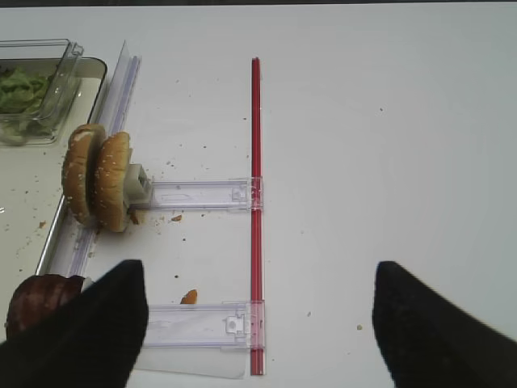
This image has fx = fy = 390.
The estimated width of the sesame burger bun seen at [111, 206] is 0.9 inches.
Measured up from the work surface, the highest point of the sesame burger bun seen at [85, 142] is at 3.8 inches.
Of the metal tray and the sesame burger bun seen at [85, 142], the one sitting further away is the metal tray.
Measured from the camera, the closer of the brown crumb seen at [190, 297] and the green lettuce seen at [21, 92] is the brown crumb.
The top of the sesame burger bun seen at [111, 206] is 3.2 inches above the work surface.
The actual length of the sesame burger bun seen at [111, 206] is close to 3.3 inches.
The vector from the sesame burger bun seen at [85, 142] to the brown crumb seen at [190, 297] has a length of 6.2 inches.
